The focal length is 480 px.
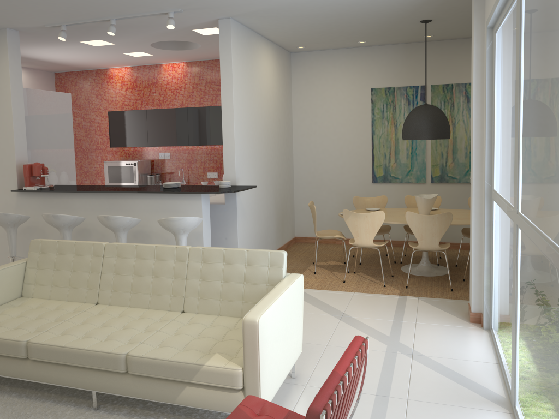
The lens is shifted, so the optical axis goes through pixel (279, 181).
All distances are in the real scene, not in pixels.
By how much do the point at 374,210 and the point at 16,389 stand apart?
15.6 feet

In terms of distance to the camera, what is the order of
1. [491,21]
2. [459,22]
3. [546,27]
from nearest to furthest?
[546,27]
[491,21]
[459,22]

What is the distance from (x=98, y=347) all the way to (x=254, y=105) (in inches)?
157

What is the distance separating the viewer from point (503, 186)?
360 cm

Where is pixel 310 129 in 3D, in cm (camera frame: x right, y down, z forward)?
(51, -85, 803)

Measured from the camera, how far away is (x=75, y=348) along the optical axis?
10.2 feet

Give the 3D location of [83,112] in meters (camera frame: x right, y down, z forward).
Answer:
(-3.81, -1.34, 9.38)

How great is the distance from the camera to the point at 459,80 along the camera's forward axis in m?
7.26

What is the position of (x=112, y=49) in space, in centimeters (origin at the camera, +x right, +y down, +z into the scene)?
(-255, -201, 738)

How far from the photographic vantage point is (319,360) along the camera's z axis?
3.83 metres

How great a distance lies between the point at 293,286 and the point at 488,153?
2.14 meters

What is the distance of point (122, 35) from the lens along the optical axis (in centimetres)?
648

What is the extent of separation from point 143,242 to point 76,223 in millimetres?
754

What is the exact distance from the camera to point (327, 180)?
8.02 metres

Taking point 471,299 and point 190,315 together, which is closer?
point 190,315

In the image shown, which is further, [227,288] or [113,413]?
[227,288]

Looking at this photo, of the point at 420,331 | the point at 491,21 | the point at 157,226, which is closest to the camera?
the point at 491,21

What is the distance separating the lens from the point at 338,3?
5206 millimetres

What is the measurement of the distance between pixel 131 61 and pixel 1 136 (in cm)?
305

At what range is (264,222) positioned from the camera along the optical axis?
6787mm

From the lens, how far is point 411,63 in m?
7.45

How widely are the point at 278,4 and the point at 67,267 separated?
3351 millimetres

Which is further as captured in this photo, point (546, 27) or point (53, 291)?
point (53, 291)
